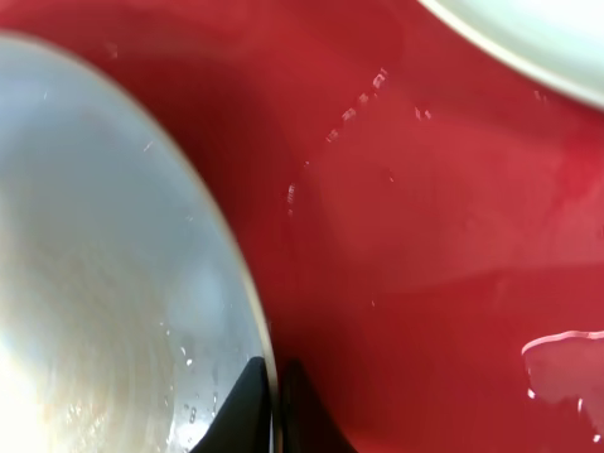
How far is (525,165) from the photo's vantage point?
85mm

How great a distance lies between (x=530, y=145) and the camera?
0.277 ft

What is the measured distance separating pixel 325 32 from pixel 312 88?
0.043 feet

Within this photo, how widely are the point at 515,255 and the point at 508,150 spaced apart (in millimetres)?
21

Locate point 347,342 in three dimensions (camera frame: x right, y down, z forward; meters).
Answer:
(0.010, 0.027, 0.095)

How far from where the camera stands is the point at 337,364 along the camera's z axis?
0.316 ft

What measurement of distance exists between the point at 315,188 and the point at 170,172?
3.7 cm

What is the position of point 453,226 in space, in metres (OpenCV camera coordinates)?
(0.032, 0.000, 0.089)

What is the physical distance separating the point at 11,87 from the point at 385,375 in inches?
5.00

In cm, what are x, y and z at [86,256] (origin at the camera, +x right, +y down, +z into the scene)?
(-5.9, 0.8, 10.8)

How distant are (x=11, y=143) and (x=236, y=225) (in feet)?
0.239

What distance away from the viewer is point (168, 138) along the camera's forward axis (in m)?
0.104

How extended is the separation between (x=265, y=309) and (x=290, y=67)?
0.192 ft

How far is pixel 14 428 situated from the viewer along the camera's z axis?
11.7 centimetres

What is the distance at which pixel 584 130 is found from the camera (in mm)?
82

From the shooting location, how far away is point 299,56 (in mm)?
96

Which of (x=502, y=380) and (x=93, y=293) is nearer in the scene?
(x=502, y=380)

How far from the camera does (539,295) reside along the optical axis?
0.085 meters

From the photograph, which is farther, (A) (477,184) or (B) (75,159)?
(B) (75,159)

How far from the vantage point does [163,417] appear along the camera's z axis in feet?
0.346

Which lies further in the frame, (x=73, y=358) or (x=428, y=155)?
(x=73, y=358)
